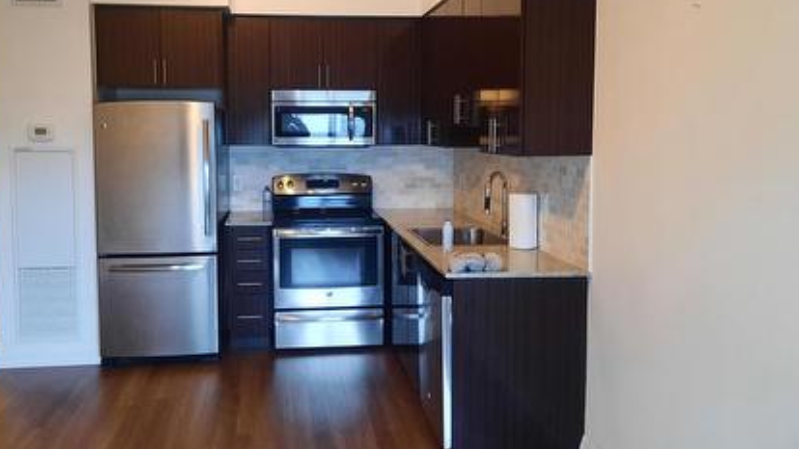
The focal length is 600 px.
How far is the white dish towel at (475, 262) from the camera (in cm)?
259.6
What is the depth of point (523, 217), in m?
3.049
